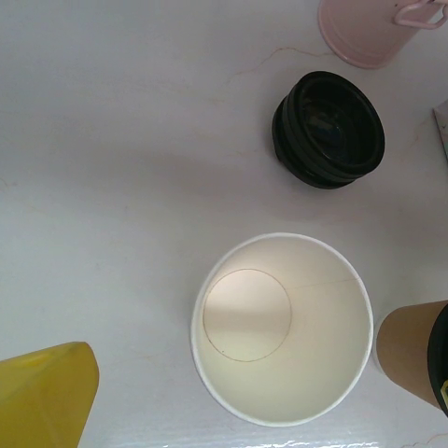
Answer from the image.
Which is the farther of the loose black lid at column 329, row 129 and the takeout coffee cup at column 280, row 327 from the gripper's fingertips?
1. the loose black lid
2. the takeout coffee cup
1.
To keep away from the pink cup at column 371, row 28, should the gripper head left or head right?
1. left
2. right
1.
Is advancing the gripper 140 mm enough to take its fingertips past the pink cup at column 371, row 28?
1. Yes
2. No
2.
